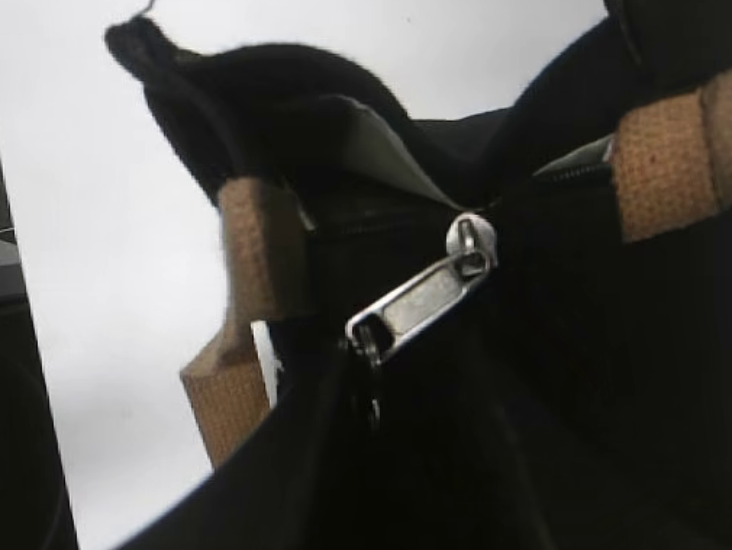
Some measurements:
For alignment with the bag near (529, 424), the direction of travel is right.
